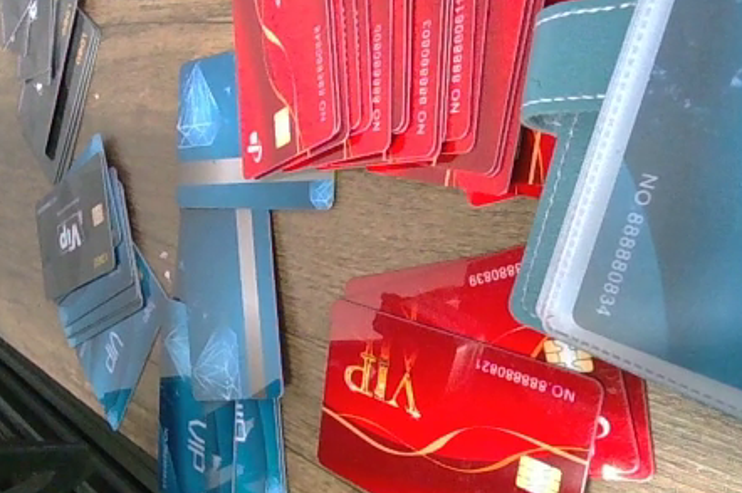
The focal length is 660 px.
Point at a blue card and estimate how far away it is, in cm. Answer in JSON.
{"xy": [225, 275], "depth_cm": 23.4}
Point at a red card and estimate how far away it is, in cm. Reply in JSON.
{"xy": [450, 426], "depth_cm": 17.1}
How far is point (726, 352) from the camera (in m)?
0.11
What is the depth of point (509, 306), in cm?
15.2
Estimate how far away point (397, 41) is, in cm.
16.4
